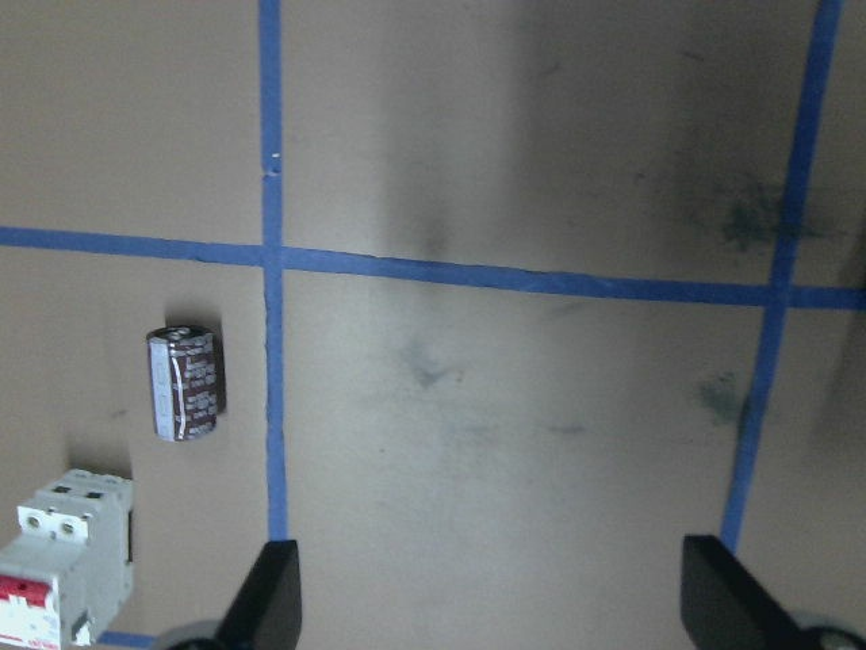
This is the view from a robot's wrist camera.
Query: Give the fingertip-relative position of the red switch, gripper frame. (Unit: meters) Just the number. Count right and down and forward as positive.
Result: [-0.198, 0.077, 0.119]
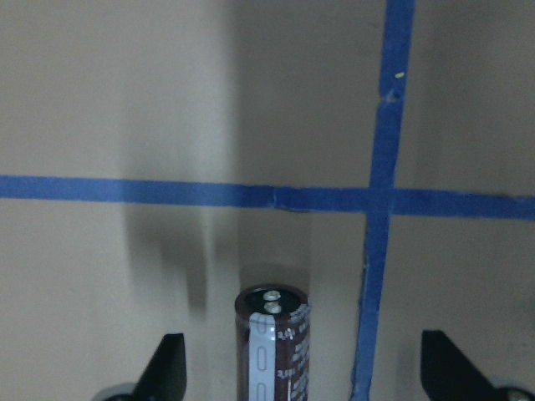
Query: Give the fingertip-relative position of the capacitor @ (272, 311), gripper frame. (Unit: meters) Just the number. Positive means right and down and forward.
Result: [-0.012, -0.018, -0.014]
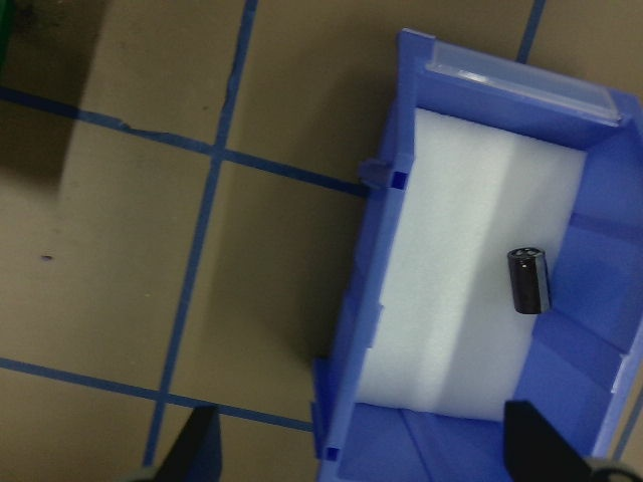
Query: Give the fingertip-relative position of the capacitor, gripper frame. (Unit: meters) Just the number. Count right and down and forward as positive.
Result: [0.172, -0.014, 0.262]
